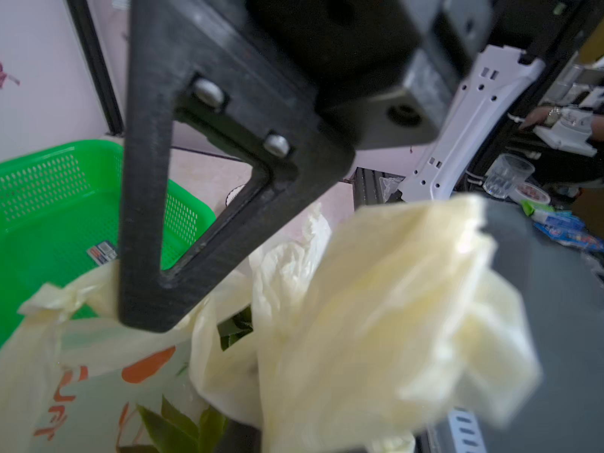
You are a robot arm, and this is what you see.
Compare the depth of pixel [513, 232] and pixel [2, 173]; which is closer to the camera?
pixel [2, 173]

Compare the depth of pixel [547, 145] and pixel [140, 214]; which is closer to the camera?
pixel [140, 214]

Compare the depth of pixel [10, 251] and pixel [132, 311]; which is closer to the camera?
pixel [132, 311]

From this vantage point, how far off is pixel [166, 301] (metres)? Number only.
0.073

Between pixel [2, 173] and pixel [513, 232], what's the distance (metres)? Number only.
1.050

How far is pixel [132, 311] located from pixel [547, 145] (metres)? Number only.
1.496

